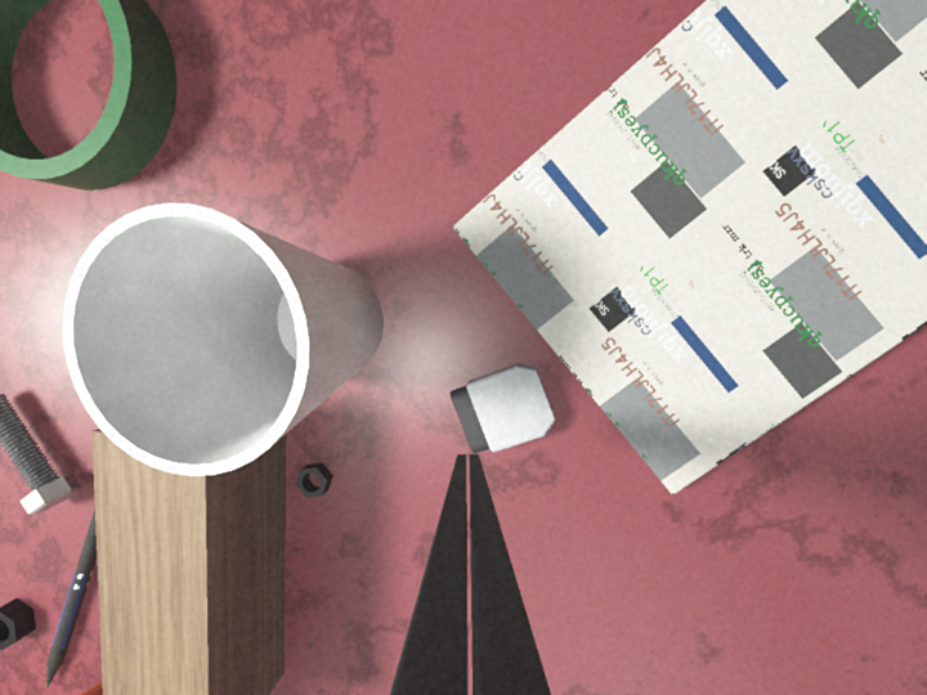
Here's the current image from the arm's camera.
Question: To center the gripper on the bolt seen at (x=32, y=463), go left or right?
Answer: left

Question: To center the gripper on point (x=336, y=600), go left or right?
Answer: left

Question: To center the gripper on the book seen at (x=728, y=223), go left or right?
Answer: right

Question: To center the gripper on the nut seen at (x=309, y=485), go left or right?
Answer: left

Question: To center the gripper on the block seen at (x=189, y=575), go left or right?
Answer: left

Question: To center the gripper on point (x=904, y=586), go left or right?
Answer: right

